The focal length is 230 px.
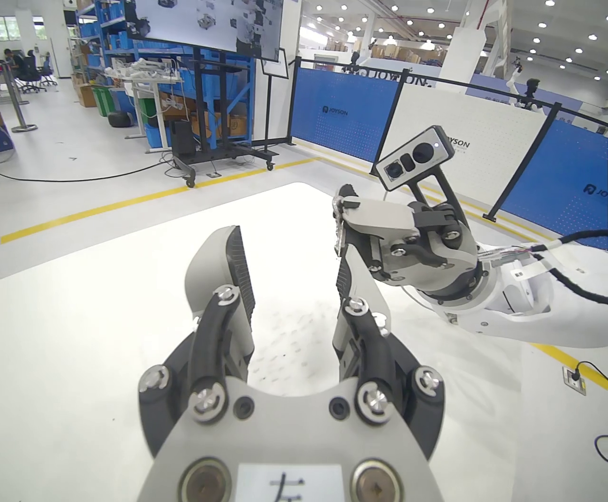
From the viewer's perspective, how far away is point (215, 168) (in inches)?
96.86

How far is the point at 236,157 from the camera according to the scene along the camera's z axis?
111.57 inches

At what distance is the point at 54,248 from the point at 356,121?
324.3cm

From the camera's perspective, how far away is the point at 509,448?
0.22 meters

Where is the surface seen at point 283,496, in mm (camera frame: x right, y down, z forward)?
(-3, 51, 44)

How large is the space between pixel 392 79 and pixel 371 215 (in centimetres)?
328.0

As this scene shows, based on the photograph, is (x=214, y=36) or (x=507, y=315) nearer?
(x=507, y=315)

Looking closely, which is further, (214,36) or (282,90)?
(282,90)

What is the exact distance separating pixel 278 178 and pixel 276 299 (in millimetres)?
2342

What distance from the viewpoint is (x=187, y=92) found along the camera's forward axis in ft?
8.20

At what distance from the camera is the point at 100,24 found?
3.43m

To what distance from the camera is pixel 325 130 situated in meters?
3.24

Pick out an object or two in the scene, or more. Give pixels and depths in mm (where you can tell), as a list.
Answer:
- key (340, 234)
- tabletop (95, 333): 246 mm

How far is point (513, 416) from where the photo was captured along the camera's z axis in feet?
0.81

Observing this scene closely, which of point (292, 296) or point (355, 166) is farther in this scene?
point (355, 166)

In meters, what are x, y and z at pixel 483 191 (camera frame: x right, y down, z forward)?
(2.086, -0.667, 2.419)

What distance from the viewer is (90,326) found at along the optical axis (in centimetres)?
25.0

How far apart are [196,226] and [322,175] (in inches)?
101.96
